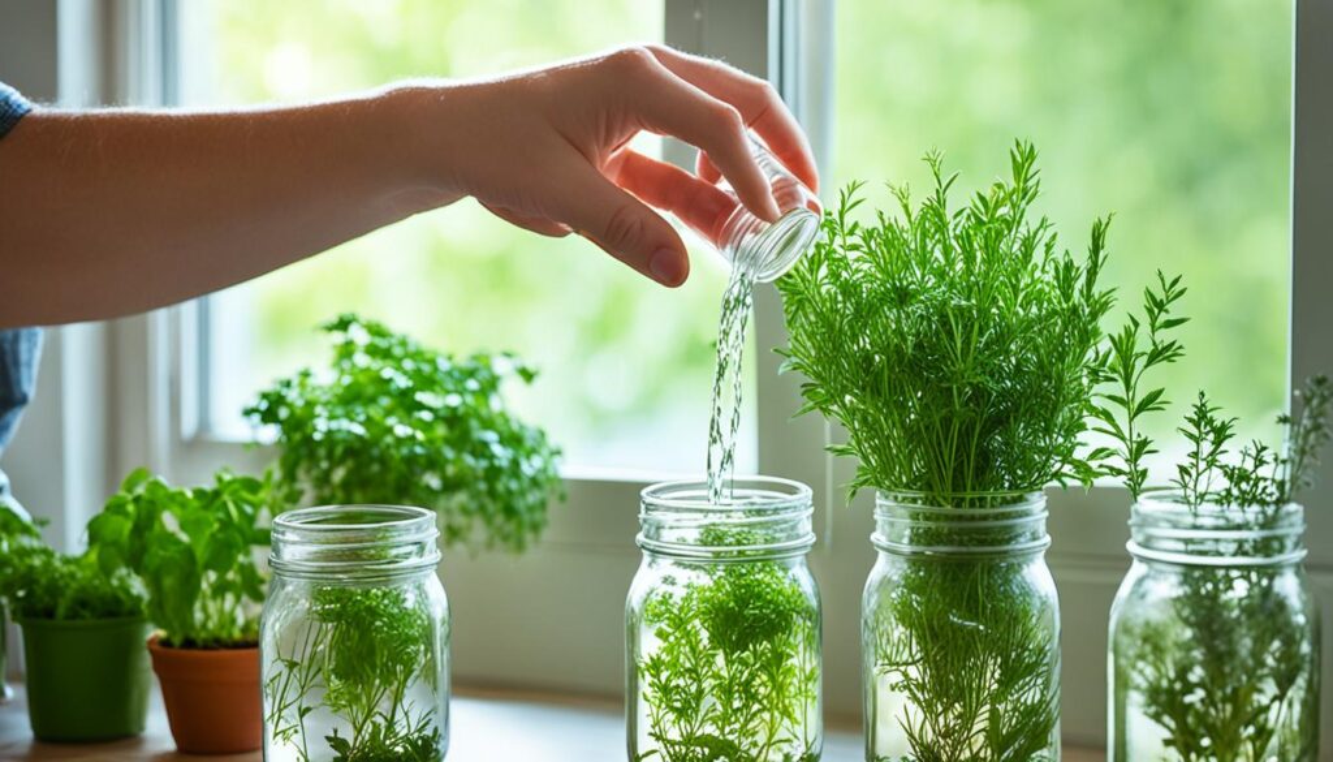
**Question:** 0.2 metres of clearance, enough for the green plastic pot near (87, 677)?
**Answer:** yep

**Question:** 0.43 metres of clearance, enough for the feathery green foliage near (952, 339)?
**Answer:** yep

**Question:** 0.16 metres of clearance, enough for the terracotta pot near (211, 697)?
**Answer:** yep

